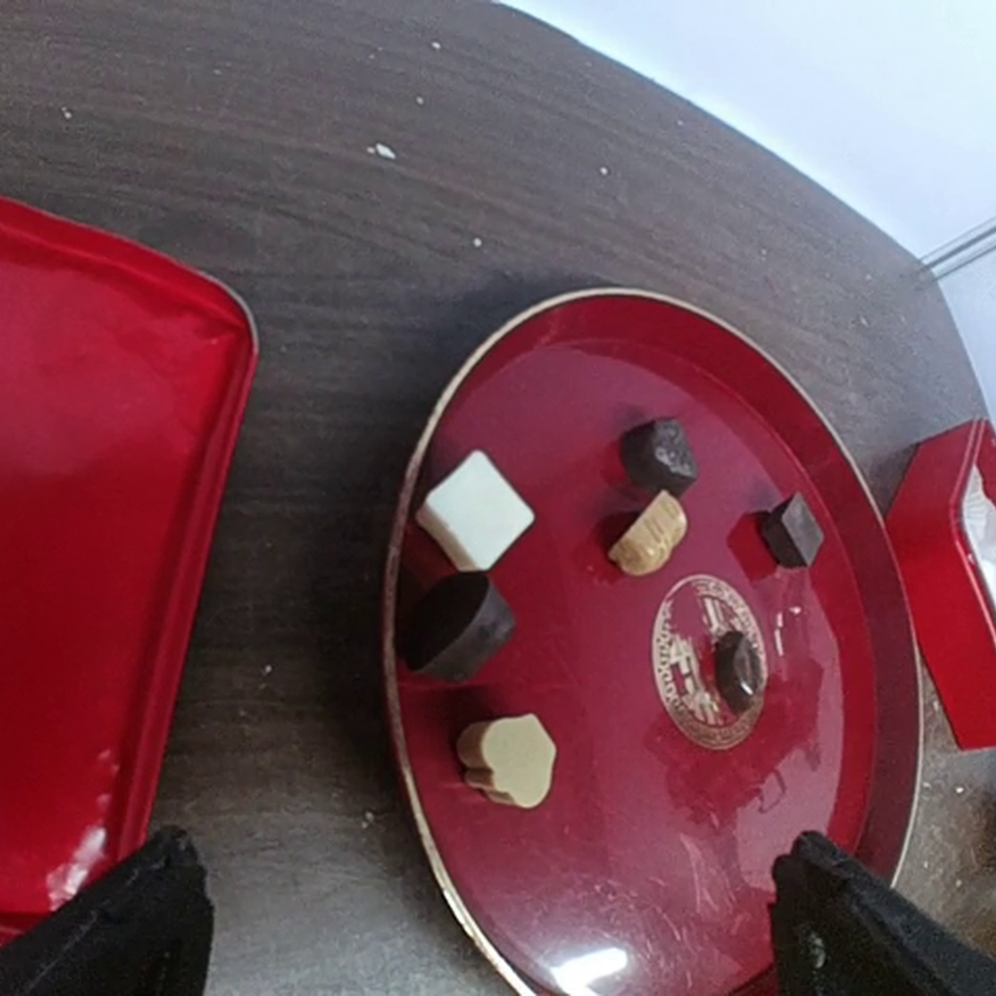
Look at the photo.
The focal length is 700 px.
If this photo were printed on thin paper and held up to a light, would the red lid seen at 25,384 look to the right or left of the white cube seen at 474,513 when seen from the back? Right.
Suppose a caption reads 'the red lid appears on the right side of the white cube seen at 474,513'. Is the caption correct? No.
